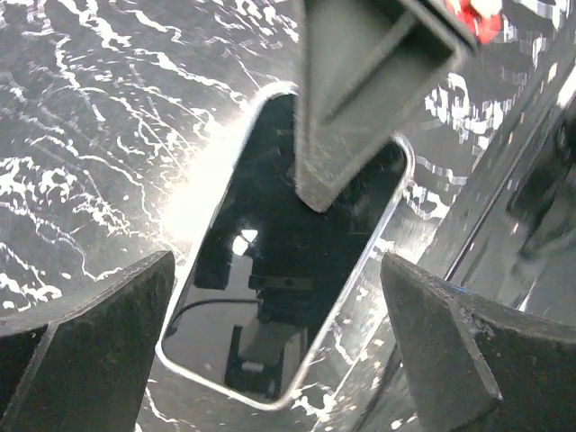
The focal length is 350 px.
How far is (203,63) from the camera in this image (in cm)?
41.0

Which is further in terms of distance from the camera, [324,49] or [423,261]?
[423,261]

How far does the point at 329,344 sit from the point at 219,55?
34.0 cm

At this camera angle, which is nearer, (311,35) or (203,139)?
(311,35)

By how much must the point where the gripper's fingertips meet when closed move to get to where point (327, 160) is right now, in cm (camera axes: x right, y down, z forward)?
(2.1, -4.2, -0.5)

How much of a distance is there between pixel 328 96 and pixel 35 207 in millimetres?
391

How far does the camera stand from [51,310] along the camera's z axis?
8.4cm

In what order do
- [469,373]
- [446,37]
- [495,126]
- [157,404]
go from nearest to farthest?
[469,373]
[446,37]
[157,404]
[495,126]

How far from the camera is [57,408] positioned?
74 mm

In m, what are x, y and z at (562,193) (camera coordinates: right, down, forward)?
(0.265, -0.024, 0.328)

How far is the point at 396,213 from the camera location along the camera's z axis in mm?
345

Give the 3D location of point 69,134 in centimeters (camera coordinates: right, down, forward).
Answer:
(-24.8, -9.9, 40.9)

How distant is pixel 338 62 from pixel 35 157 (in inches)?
16.25

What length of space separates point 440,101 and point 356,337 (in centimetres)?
25.5

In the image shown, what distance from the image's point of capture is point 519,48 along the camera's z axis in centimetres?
37.0

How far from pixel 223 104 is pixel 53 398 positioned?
14.27 inches

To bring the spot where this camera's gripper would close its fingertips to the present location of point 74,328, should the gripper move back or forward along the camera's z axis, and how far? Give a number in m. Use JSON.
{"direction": "back", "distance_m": 0.071}

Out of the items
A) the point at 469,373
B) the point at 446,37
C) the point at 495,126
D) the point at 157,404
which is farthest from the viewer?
the point at 495,126

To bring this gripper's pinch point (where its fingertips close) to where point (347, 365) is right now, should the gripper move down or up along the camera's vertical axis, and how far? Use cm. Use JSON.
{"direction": "down", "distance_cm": 11.5}

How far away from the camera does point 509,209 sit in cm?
33.6

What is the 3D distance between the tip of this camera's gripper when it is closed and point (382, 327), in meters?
0.215

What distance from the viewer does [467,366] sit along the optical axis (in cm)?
8.2

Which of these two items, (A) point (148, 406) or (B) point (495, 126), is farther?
(B) point (495, 126)

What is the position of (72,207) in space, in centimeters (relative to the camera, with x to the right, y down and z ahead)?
(-23.1, -1.3, 38.6)

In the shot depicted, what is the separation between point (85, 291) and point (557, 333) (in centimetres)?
11.4

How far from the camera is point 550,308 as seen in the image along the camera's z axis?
0.310 m

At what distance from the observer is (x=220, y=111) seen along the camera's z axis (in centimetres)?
39.3
